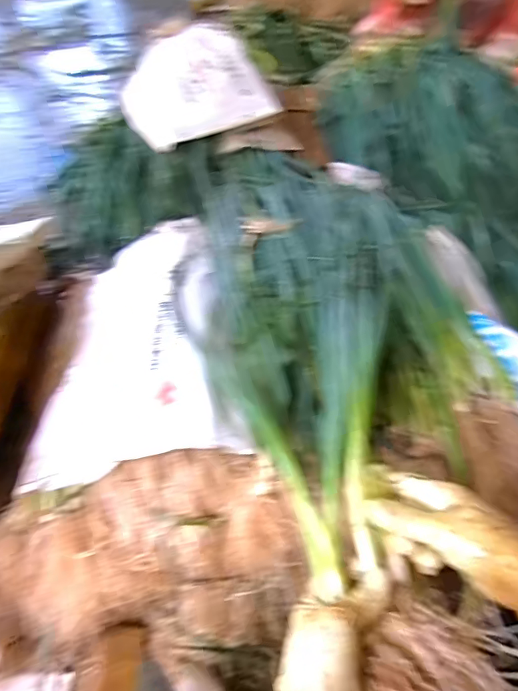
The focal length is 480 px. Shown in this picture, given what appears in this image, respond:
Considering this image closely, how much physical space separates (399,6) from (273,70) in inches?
19.31

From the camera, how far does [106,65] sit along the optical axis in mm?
2228

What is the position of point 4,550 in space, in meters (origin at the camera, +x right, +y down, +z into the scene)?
(-0.323, 0.261, 0.612)

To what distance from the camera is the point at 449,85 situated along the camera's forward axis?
123.0 centimetres

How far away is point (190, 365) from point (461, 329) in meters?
0.380

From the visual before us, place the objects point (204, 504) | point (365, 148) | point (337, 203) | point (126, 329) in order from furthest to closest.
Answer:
point (365, 148)
point (337, 203)
point (126, 329)
point (204, 504)

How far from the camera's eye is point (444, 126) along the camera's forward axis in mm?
1207

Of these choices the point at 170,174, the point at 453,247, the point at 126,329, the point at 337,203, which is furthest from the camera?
the point at 170,174

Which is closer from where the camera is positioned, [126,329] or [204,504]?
[204,504]

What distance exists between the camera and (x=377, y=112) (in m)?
1.329

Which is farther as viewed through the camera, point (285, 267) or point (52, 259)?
point (52, 259)

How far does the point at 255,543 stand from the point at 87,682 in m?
0.339

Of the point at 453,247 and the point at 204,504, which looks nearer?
the point at 204,504

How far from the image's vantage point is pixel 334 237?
79.0 centimetres

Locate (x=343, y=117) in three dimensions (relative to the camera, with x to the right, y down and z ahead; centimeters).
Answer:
(25.0, -67.2, 142.1)

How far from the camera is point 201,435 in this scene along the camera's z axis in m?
0.591

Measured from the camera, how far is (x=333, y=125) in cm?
144.1

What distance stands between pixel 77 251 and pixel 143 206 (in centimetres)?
19.3

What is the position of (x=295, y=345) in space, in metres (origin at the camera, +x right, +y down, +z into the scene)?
(0.048, 0.000, 0.634)

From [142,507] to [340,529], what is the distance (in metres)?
0.267

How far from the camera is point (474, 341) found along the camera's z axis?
2.179 feet

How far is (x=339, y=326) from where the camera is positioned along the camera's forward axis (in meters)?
0.615

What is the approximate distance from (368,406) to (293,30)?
6.560ft
